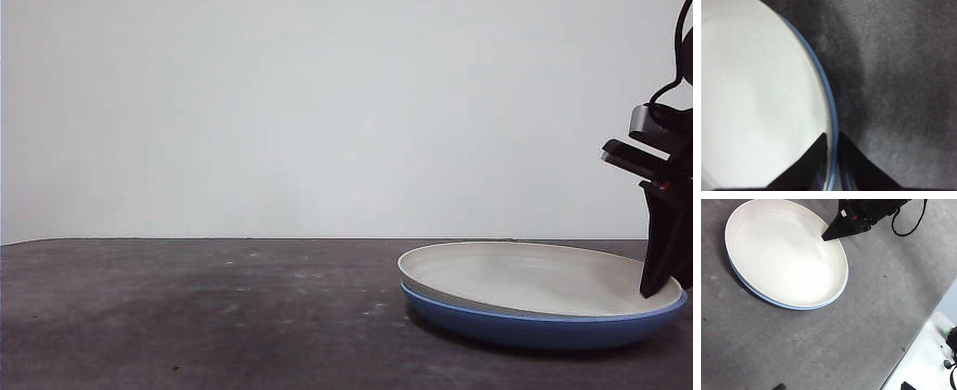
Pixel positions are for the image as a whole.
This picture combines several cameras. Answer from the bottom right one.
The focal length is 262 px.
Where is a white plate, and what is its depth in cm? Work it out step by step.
Location: (782, 252)
Endpoints: (745, 202), (824, 305)
Span in pixels = √((824 − 745)² + (305 − 202)²) = 130 px
True span ≈ 21.1 cm
Distance from the camera = focal length × true span ÷ span in pixels = 262 × 21.1 ÷ 130 = 42.5 cm
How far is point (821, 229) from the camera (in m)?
0.501
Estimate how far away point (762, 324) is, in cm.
38.9
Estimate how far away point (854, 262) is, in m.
0.528
